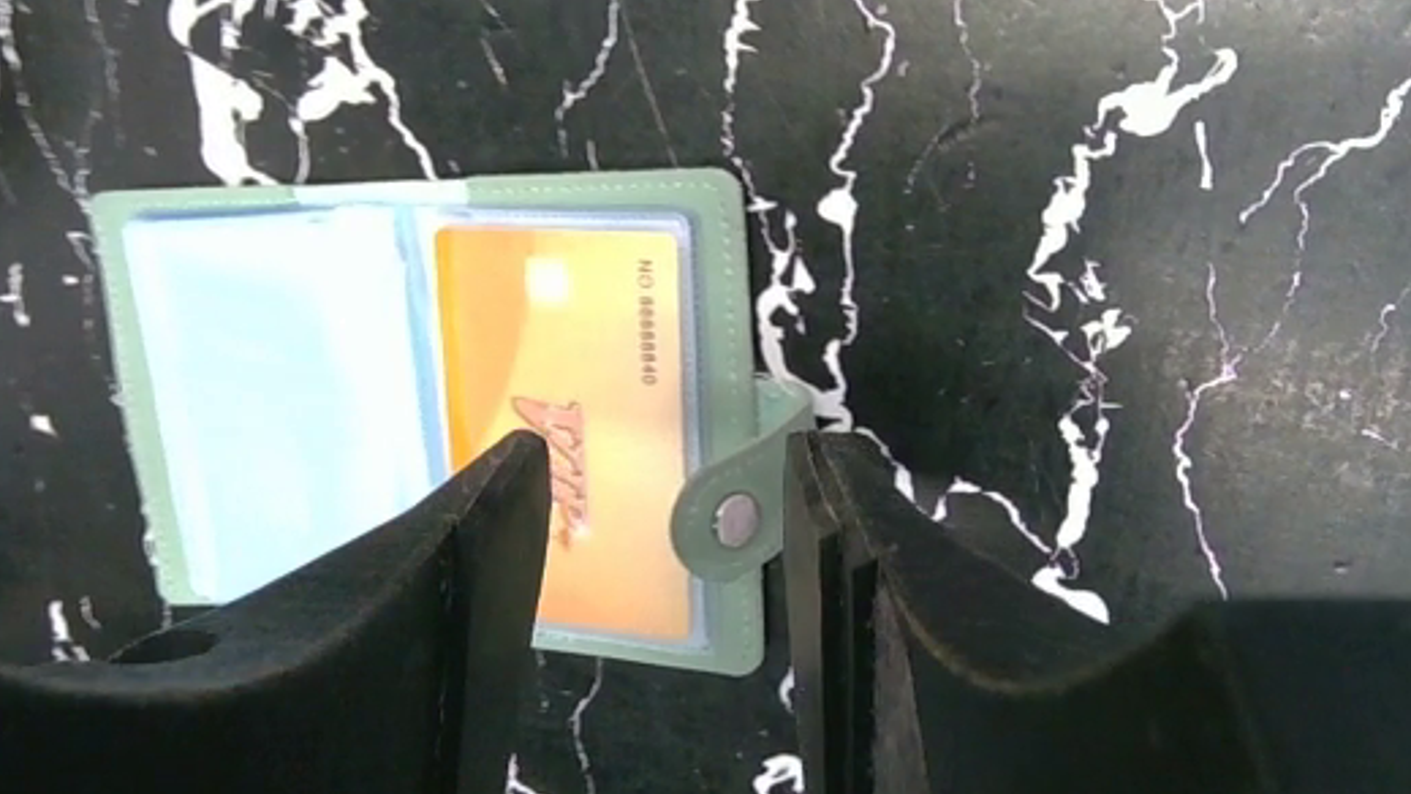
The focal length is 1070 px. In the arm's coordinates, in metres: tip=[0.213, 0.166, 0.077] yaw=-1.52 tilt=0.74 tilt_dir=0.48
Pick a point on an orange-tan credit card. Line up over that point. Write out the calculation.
Orange-tan credit card: at (561, 316)
Going straight down, the gripper lands at: (790, 346)
Offset right in the picture ≈ -0.045 m
Offset up in the picture ≈ 0.004 m
Picture right, in the arm's axes = (cos(yaw), sin(yaw)) = (cos(-1.52), sin(-1.52)) = (0.051, -0.999)
Picture up, in the arm's axes = (-sin(yaw), cos(yaw)) = (0.999, 0.051)
Move = offset right * picture right + offset up * picture up = -0.045 * (0.051, -0.999) + 0.004 * (0.999, 0.051) = (0.002, 0.045) m
New position = tip + move = (0.213, 0.166) + (0.002, 0.045) = (0.215, 0.211) m
Length of the move = sqrt(0.002^2 + 0.045^2) = 0.045 m
Already lined up (within 0.02 m)? 0.045 >= 0.02, so no
